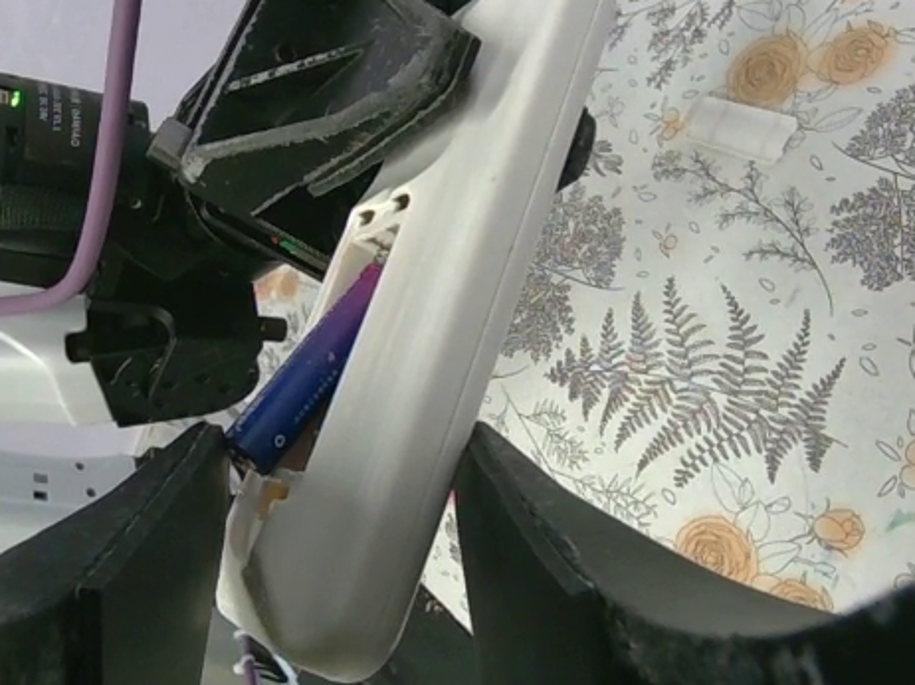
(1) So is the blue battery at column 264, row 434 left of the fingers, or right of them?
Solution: The side of the gripper that the blue battery at column 264, row 434 is on is the left.
